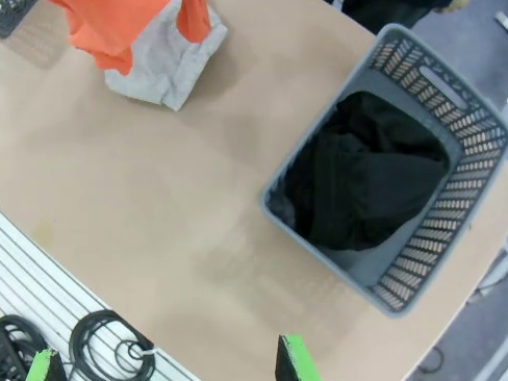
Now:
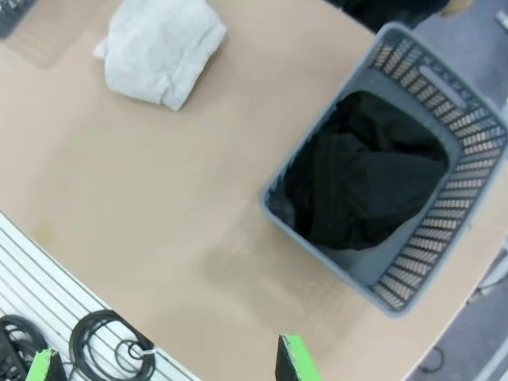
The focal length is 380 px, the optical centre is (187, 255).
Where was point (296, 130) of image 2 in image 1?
[296, 131]
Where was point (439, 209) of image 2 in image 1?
[439, 210]
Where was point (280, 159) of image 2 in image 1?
[280, 160]
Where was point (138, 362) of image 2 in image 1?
[138, 363]
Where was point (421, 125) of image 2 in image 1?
[421, 126]
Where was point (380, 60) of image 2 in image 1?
[380, 61]
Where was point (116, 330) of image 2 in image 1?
[115, 330]
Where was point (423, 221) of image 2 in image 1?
[423, 221]
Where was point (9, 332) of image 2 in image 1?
[9, 332]
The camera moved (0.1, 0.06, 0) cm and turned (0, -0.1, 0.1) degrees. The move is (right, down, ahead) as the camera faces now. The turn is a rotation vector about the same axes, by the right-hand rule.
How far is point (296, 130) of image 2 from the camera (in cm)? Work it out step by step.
Match in image 1: (296, 131)
Lens distortion: too large to triangulate
Estimated depth: about 50.6 cm
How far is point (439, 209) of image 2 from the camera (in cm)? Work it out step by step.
Match in image 1: (439, 210)
Lens distortion: too large to triangulate
Estimated depth: about 44.7 cm
